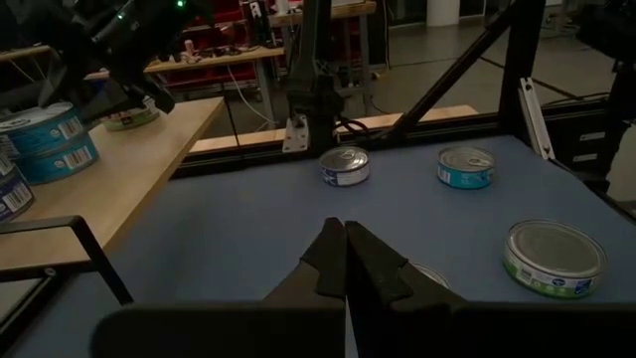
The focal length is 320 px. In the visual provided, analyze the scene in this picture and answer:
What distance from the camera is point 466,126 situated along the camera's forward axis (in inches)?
25.03

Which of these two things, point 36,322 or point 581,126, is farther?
point 581,126

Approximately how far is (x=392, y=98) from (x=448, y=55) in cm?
142.9

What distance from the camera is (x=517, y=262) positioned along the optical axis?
0.327m

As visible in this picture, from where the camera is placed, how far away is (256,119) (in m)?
3.214

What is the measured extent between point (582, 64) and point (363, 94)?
2.494 metres

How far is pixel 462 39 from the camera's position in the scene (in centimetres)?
459.5

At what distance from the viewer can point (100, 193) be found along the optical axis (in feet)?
1.021

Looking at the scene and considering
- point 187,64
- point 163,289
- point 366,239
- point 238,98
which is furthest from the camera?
point 238,98

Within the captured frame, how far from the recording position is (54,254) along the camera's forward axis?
23.5 centimetres

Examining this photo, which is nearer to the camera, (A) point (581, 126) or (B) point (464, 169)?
(B) point (464, 169)

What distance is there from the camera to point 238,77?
11.239ft

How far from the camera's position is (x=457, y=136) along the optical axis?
627 mm

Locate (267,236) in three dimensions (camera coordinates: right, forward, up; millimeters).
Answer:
(-74, 456, -77)

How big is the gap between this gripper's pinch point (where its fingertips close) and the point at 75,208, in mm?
298

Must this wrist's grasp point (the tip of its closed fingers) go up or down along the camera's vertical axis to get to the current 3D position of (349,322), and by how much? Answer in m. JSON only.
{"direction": "down", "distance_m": 0.121}

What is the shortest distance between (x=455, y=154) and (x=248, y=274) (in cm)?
36.5

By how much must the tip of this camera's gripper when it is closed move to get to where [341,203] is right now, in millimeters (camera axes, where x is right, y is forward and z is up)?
(23, 390, -14)

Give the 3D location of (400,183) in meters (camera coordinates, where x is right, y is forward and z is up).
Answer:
(0.132, 0.524, -0.003)

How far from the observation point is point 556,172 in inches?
19.36

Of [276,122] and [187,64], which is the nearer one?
[187,64]

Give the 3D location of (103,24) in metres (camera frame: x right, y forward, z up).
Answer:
(-0.249, 0.367, 0.182)

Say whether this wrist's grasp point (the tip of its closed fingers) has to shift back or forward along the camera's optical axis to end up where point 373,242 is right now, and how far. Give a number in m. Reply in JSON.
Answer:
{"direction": "back", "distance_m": 0.022}

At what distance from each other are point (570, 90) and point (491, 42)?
121.24 inches

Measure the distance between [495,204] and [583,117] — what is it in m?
0.338

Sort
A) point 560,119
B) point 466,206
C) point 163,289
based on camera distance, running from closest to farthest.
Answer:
point 163,289
point 466,206
point 560,119

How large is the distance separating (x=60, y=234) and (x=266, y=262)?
0.716ft
